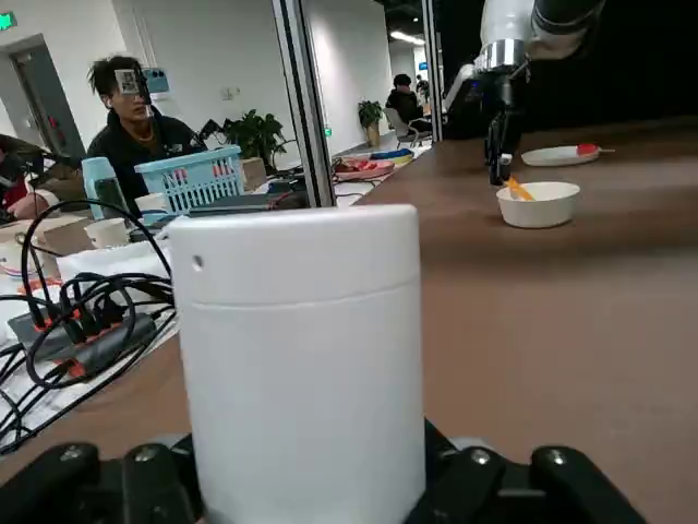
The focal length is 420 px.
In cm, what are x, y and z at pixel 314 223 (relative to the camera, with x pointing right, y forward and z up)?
(-0.7, 7.9, 0.8)

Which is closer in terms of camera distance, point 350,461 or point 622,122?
point 350,461

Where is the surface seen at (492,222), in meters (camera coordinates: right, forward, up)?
(0.231, 0.690, 0.075)

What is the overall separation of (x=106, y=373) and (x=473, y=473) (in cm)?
43.9

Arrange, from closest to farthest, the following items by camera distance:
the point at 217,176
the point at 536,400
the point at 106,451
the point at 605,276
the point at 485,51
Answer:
the point at 536,400, the point at 106,451, the point at 605,276, the point at 485,51, the point at 217,176

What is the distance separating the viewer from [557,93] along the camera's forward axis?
163.9 centimetres

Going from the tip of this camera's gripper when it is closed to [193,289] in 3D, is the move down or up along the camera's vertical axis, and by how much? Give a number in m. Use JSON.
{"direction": "up", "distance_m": 0.046}

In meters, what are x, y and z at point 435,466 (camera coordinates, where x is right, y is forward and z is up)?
(0.020, 0.101, -0.048)

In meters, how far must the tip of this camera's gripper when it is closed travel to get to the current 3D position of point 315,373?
0.079

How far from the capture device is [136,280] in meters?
0.489

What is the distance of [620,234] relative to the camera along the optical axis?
0.558 metres

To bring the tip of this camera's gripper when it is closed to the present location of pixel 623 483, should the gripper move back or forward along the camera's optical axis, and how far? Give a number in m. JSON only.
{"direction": "forward", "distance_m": 0.072}

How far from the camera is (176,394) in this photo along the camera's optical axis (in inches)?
14.96

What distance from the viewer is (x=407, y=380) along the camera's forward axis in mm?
93

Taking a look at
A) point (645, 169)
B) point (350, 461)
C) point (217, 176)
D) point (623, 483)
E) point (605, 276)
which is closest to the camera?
point (350, 461)

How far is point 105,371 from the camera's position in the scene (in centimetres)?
43.5

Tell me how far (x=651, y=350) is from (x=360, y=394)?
0.336 meters

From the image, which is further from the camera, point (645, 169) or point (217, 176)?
point (217, 176)

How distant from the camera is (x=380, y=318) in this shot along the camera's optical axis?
86mm

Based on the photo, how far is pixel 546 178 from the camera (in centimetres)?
91.3

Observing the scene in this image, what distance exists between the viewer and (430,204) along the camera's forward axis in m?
0.863

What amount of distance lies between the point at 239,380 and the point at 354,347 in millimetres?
24

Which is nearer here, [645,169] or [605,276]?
[605,276]

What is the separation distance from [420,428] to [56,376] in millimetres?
452

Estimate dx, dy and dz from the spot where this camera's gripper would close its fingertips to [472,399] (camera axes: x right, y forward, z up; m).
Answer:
(0.098, 0.154, -0.046)

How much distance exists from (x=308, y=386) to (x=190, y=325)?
0.028 m

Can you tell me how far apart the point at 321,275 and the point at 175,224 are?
3.4 centimetres
